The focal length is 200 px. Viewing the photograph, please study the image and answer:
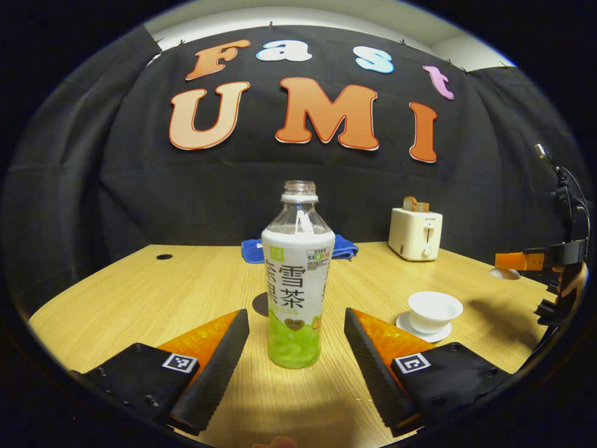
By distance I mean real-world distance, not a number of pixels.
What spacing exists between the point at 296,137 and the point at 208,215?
425 millimetres

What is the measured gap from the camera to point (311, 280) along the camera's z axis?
0.478ft

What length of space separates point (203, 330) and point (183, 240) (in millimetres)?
660

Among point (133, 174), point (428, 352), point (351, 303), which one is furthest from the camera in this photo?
point (133, 174)

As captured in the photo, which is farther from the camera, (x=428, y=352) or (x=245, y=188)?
(x=245, y=188)

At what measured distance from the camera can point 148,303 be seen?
26.0 cm

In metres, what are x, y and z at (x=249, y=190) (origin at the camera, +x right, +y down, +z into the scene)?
(-0.163, -0.127, 0.642)

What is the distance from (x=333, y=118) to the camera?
58.5 cm

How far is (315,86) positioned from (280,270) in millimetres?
714

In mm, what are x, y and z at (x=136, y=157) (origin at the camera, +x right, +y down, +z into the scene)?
(-619, -295, 532)

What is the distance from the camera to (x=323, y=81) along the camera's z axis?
0.537m

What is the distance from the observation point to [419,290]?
0.360 metres

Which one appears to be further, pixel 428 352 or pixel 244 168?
pixel 244 168

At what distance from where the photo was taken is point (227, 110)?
1.813 feet

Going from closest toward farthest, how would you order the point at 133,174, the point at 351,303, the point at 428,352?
1. the point at 428,352
2. the point at 351,303
3. the point at 133,174

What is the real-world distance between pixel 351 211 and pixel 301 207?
0.574m

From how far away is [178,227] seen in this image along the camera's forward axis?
634 millimetres

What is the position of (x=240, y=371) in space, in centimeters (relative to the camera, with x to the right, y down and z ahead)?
(-6.5, 19.2, 16.2)

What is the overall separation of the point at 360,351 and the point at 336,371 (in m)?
0.126

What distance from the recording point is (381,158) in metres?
0.652

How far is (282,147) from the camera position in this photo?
0.611 m

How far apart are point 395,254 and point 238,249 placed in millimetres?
543
